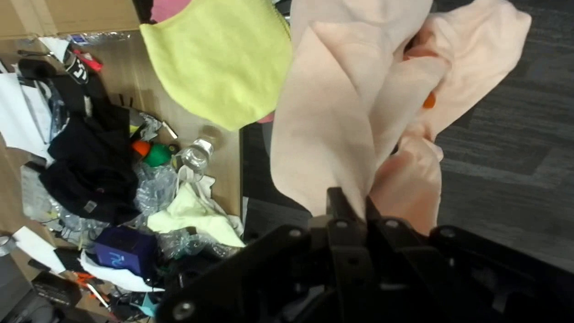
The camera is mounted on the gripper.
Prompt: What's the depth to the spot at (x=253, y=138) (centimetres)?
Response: about 176.2 centimetres

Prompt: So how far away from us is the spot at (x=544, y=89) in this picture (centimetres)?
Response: about 133.2 centimetres

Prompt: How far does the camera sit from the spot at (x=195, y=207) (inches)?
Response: about 41.8 inches

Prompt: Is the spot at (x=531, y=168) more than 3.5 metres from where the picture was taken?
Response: no

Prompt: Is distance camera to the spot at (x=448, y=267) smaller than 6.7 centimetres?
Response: no

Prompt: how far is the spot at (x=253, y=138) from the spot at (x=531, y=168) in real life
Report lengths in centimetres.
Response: about 131.8 centimetres

